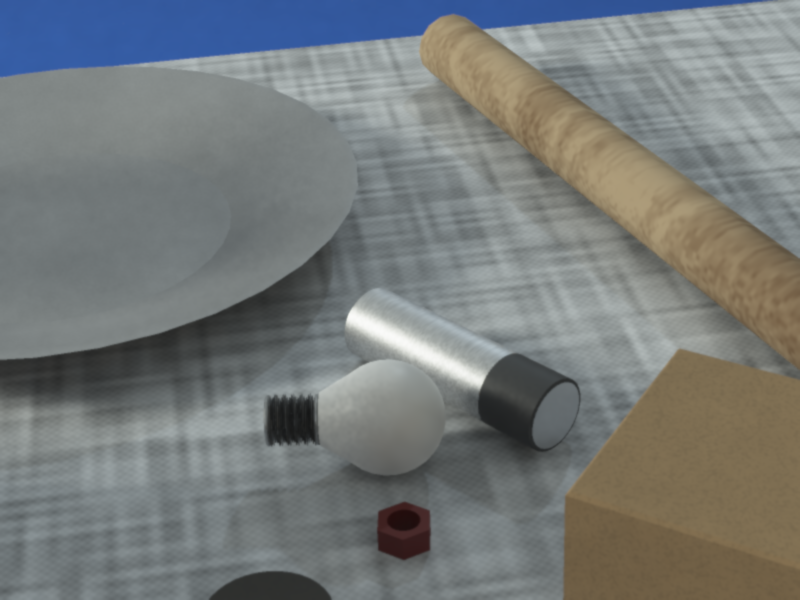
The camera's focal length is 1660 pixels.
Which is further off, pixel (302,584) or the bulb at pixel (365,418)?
The bulb at pixel (365,418)
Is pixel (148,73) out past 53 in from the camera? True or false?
False
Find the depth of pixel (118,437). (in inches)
17.8 in
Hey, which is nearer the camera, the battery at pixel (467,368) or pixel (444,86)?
The battery at pixel (467,368)
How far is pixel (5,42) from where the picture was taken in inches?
114.0 in
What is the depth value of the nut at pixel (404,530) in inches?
16.3 in
